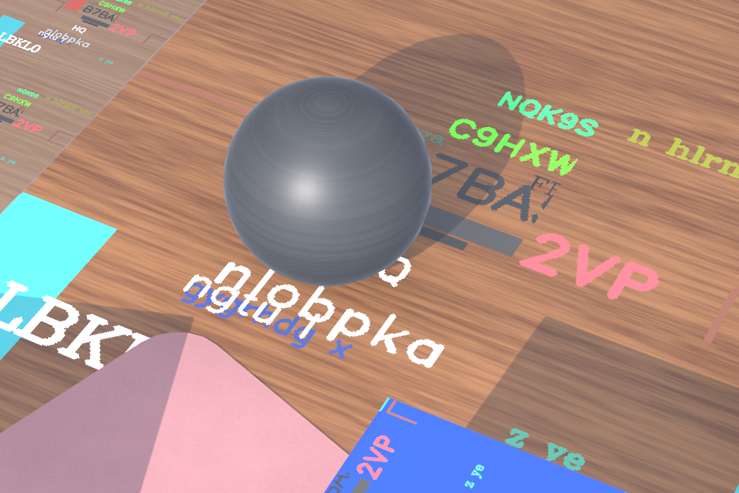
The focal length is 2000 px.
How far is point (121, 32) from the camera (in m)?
1.991
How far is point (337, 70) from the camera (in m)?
0.621
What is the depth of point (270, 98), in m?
0.534
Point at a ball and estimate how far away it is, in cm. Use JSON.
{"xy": [327, 181], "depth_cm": 51.5}
